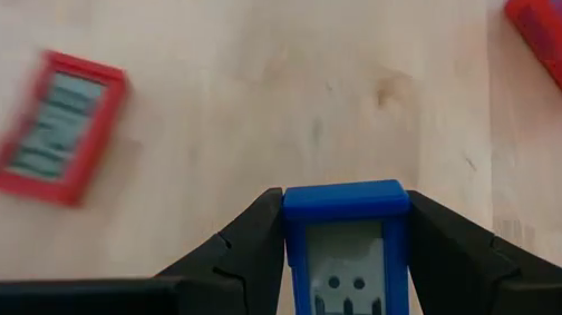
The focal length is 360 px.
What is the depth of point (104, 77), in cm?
15.5
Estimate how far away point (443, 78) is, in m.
0.219
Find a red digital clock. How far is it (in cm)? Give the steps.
Pixel: (55, 126)
Edge pixels: (24, 196), (85, 60)
Size in pixels = √((85 − 24)² + (196 − 60)²) = 149 px
True size ≈ 6.0 cm
Depth = focal length × true size / size in pixels = 360 × 6.0 / 149 = 14.5 cm
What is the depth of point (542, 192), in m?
0.209
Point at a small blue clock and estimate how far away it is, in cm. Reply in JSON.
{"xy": [345, 258], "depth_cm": 9.2}
